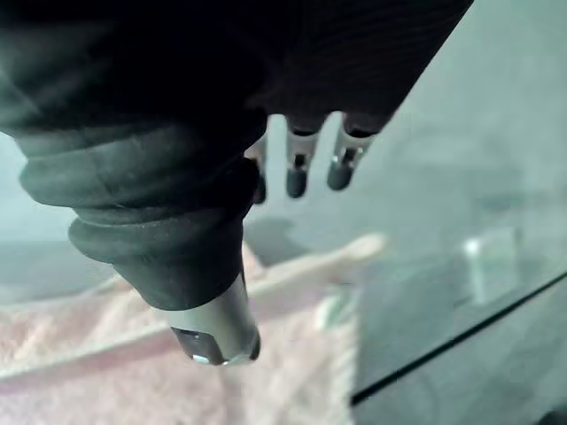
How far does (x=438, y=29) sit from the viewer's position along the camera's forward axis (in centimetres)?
6.2

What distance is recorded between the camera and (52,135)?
45mm

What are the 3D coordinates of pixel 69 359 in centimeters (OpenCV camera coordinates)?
(-15.6, 10.3, 20.1)

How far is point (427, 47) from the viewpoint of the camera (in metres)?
0.068

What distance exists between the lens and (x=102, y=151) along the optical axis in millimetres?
47

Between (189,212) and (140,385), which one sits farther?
(140,385)

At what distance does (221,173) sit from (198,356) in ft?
0.243

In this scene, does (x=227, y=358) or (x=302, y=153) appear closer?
(x=227, y=358)

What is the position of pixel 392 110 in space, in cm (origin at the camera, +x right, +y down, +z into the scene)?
(4.3, -4.1, 9.8)

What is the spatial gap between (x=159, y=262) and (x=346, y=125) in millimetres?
95

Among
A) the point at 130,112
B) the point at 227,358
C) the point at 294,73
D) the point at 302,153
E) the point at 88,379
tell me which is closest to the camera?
the point at 130,112

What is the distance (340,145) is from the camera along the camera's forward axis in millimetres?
144

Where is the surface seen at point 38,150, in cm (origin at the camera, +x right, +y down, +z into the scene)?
(-4.3, -1.3, 4.8)

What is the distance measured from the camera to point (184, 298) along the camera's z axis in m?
0.076

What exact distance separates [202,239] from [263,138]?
0.302 ft

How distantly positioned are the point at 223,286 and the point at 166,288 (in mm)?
16

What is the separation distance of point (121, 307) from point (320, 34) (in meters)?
0.230

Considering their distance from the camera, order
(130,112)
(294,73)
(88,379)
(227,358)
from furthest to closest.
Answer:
(88,379)
(227,358)
(294,73)
(130,112)

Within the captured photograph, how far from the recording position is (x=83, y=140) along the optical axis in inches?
1.79

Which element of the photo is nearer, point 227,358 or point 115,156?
point 115,156

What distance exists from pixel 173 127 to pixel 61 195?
0.026m

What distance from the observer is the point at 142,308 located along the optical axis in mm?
216

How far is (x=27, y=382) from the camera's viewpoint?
191 millimetres
